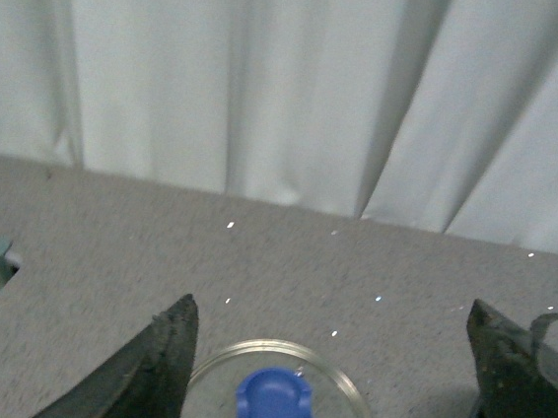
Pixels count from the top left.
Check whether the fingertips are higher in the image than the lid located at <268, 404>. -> Yes.
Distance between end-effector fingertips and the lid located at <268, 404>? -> Distance is 217 mm.
